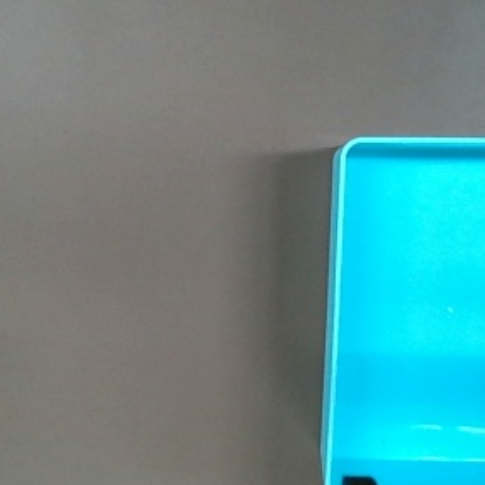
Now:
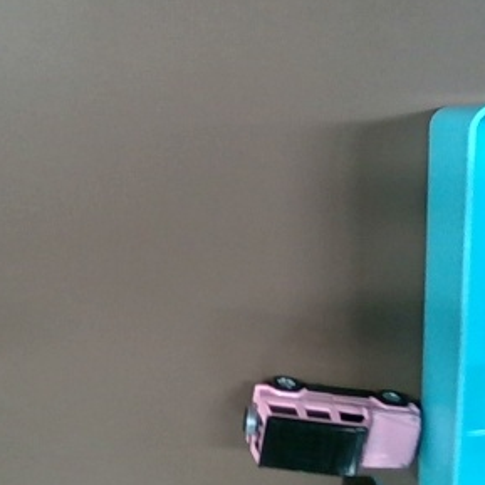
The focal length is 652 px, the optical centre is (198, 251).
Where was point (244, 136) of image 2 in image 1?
[187, 160]
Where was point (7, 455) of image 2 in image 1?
[0, 385]
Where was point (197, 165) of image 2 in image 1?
[154, 178]
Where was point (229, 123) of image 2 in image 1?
[177, 150]
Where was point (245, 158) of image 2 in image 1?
[188, 175]
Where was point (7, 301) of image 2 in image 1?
[12, 266]
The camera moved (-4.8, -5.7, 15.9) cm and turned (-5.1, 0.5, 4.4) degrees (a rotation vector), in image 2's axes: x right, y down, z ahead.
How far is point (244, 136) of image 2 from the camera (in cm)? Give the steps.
In image 1: (187, 160)
Lens distortion: small
With the camera's turn undone = (187, 160) rotated by (5.1, -0.5, -4.4) degrees = (172, 101)
Parallax in x = 172 − 244 = -72 px
Pixels from centre = 172 − 198 = -26 px
Depth = (focal length × move right − pixels from centre × move ahead) / parallax = (652 × (-4.8) − (-26) × 15.9) / (-72) = (-3129.6 − (-413.4)) / (-72) = -2716.2 / (-72) = 37.7 cm
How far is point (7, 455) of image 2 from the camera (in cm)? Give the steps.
In image 1: (0, 385)
Lens distortion: small
With the camera's turn undone = (0, 385) rotated by (5.1, -0.5, -4.4) degrees = (5, 341)
Parallax in y = 341 − 455 = -114 px
Pixels from centre = 341 − 251 = 90 px
Depth = (focal length × move down − pixels from centre × move ahead) / parallax = (652 × (-5.7) − 90 × 15.9) / (-114) = (-3716.4 − 1431) / (-114) = -5147.4 / (-114) = 45.2 cm
